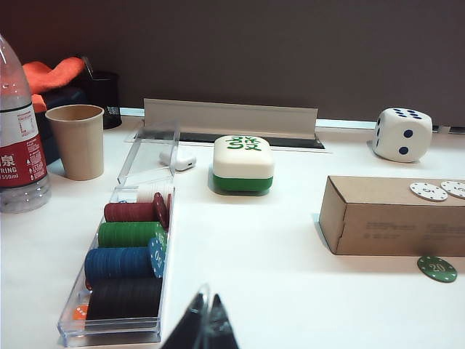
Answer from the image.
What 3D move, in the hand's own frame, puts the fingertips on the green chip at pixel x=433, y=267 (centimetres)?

The gripper should go 21.7 centimetres to the right, 18.0 centimetres down and 20.2 centimetres forward.

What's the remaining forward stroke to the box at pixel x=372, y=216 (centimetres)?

It's 22.0 centimetres.

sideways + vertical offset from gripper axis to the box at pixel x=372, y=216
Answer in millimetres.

Aligning the claw with the box at pixel x=372, y=216 in the gripper's own frame takes 147 millimetres to the right and 126 millimetres down.

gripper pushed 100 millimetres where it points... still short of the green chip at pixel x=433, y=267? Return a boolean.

true

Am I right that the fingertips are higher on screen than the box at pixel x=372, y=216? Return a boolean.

False.

